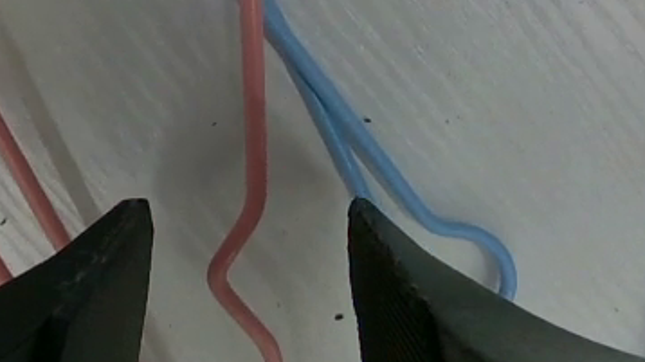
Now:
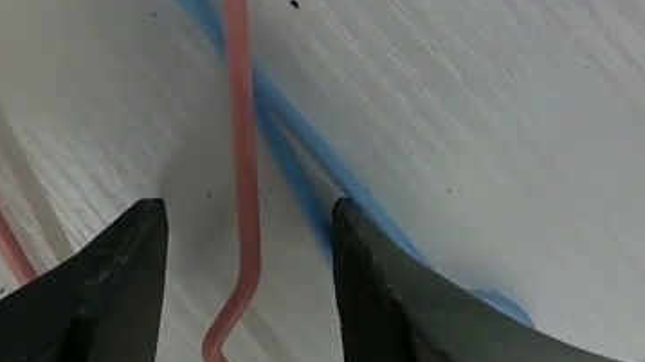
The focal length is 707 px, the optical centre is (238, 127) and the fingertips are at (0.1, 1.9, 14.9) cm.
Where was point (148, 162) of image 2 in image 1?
[159, 95]
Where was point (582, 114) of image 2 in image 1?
[573, 48]
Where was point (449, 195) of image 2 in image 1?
[445, 126]
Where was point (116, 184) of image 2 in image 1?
[128, 115]
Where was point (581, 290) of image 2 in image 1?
[561, 223]
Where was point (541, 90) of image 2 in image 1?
[536, 24]
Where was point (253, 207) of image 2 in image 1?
[261, 144]
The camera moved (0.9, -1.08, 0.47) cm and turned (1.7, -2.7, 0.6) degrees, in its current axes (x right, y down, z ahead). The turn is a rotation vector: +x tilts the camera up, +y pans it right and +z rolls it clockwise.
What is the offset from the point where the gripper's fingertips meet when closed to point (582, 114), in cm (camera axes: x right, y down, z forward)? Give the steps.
Match in image 1: (573, 48)
Lens distortion: small
Corrected for the turn = (573, 48) rotated by (-1.7, 2.7, -0.6) degrees = (613, 64)
Disparity in y = 64 - 114 = -50 px
Pixels from centre = 64 - 127 = -63 px
Depth = (focal length * move down - pixels from centre * move ahead) / disparity = (707 * (-1.08) - (-63) * 0.47) / (-50) = (-763.56 - (-29.61)) / (-50) = -733.95 / (-50) = 14.7 cm
Right of the camera = (x - centre x) * depth / focal length = (582 - 238) * 14.7 / 707 = 7.2 cm
Down from the camera = (y - centre y) * depth / focal length = (114 - 127) * 14.7 / 707 = -0.3 cm
From the fingertips = (right, down, depth) - fingertips = (7.2, -0.3, 14.7) - (0.1, 1.9, 14.9) = (7.1, -2.2, -0.2) cm
Would closing now pinch that exact spot? no
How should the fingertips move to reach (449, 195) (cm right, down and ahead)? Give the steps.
Match in image 1: (445, 126)
Lens distortion: small
Corrected for the turn = (445, 126) rotated by (-1.7, 2.7, -0.6) degrees = (482, 145)
Disparity in y = 145 - 195 = -50 px
Pixels from centre = 145 - 127 = 18 px
Depth = (focal length * move down - pixels from centre * move ahead) / disparity = (707 * (-1.08) - 18 * 0.47) / (-50) = (-763.56 - 8.46) / (-50) = -772.02 / (-50) = 15.4 cm
Right of the camera = (x - centre x) * depth / focal length = (449 - 238) * 15.4 / 707 = 4.6 cm
Down from the camera = (y - centre y) * depth / focal length = (195 - 127) * 15.4 / 707 = 1.5 cm
From the fingertips = (right, down, depth) - fingertips = (4.6, 1.5, 15.4) - (0.1, 1.9, 14.9) = (4.5, -0.4, 0.5) cm
Would closing now pinch that exact spot? maybe
